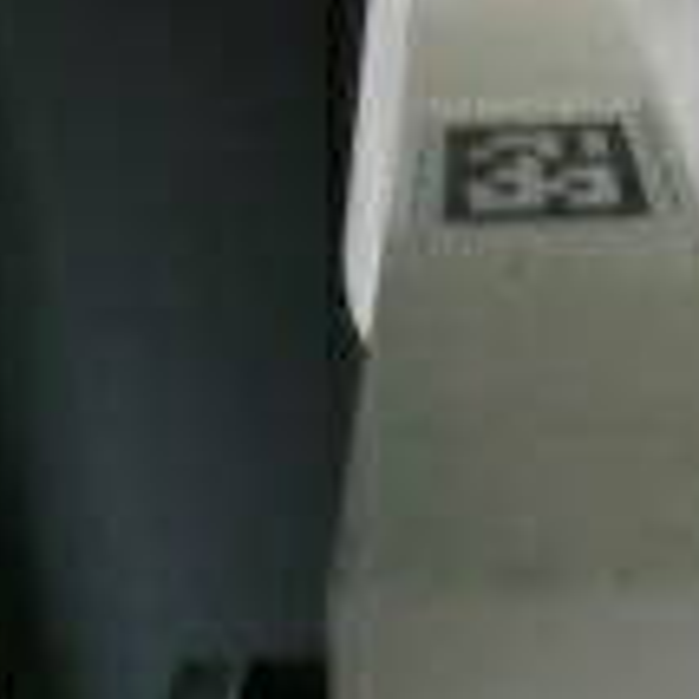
Q1. How much depth separates the point at (538, 643) from the point at (75, 336) (centimetres)?
A1. 15.2 cm

Q2. Estimate the distance between the camera and the point at (81, 460). In centimetres, please.
A2. 21.8 cm

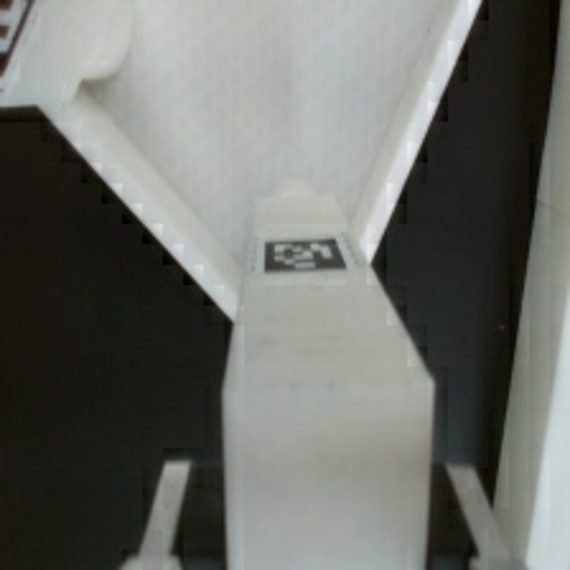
Q3. Estimate the distance between the camera and the point at (209, 57). In centimetres, please.
A3. 17.6 cm

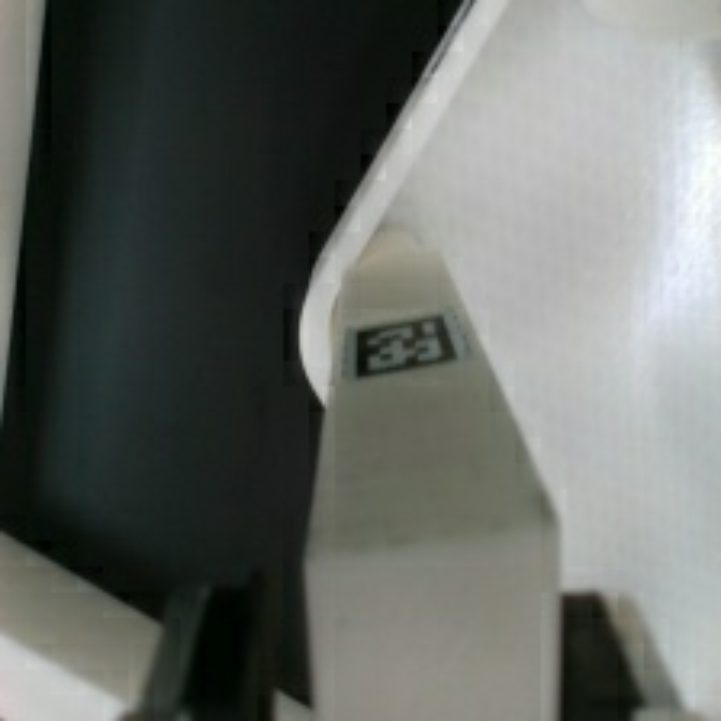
Q4. Estimate the distance between the camera and the point at (445, 140). In centimetres, please.
A4. 18.0 cm

